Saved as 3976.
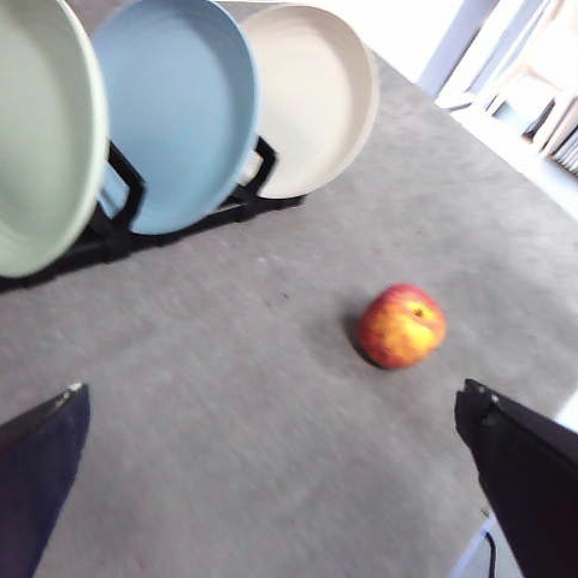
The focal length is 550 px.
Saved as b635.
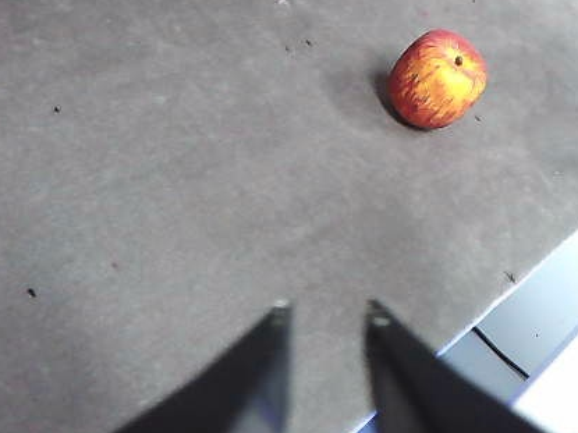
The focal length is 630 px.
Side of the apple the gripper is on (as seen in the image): left
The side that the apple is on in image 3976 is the right.
